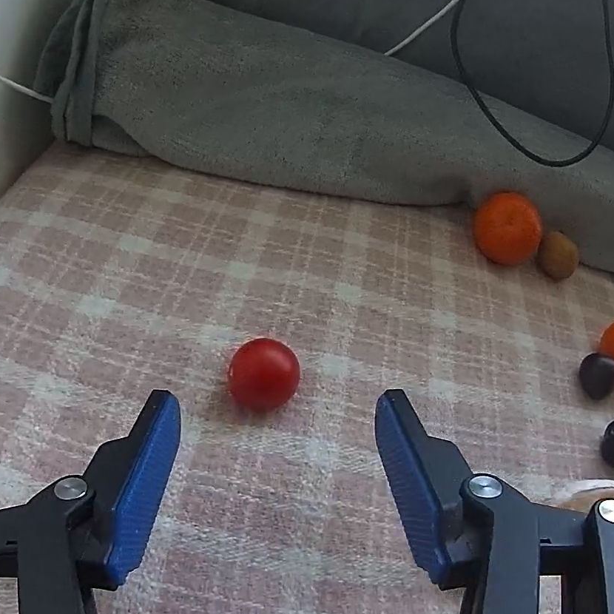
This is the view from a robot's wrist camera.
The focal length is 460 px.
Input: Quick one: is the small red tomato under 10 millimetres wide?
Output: nope
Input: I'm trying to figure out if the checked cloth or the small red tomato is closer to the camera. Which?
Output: the small red tomato
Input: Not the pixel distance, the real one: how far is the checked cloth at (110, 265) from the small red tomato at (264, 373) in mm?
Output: 86 millimetres
